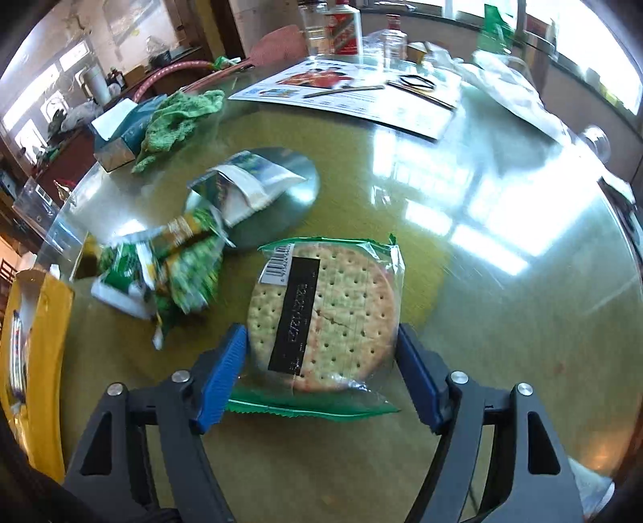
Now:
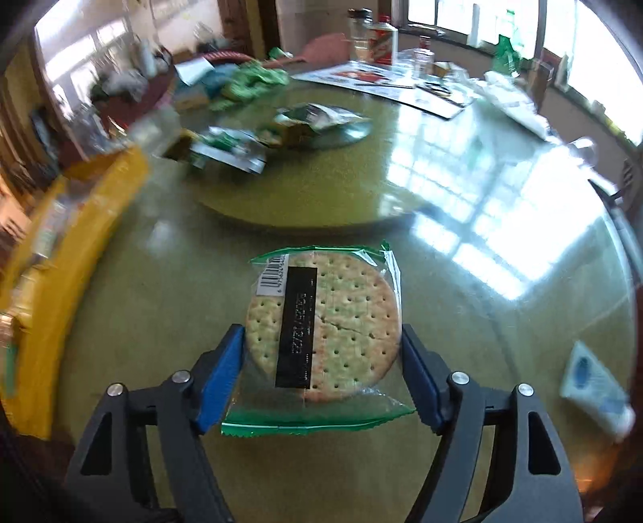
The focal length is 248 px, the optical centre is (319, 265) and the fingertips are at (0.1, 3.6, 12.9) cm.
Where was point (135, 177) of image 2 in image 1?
[61, 309]
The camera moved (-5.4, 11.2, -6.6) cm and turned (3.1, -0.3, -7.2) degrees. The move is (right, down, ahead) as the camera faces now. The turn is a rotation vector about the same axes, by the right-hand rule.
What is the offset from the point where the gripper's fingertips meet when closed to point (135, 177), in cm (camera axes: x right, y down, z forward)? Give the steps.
Same point in image 1: (61, 309)
Lens distortion: too large to triangulate
Estimated depth ≈ 19.3 cm
Right of the camera ≈ -19.2 cm
Down from the camera ≈ -9.1 cm
From the fingertips = (right, down, depth) − fingertips = (-19.2, -9.1, 19.3) − (0.1, 3.6, 12.9) = (-19.3, -12.7, 6.4) cm
Is that point where the fingertips would close? no
